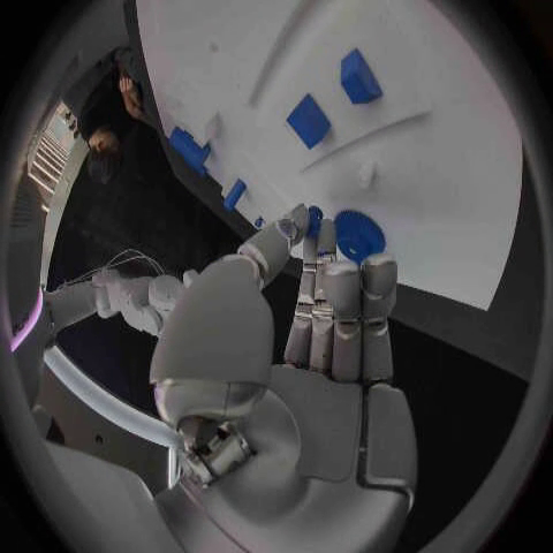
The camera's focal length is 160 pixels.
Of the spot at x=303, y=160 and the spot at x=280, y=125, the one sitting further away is the spot at x=303, y=160.
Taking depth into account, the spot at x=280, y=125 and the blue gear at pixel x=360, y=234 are 10 centimetres apart.
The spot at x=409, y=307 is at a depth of 21 centimetres.
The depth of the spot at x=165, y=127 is 20 centimetres.
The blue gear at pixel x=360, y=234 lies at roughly 14 centimetres from the camera.
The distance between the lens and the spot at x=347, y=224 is 14 centimetres.
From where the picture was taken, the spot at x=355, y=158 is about 9 centimetres away.
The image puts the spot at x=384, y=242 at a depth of 13 centimetres.
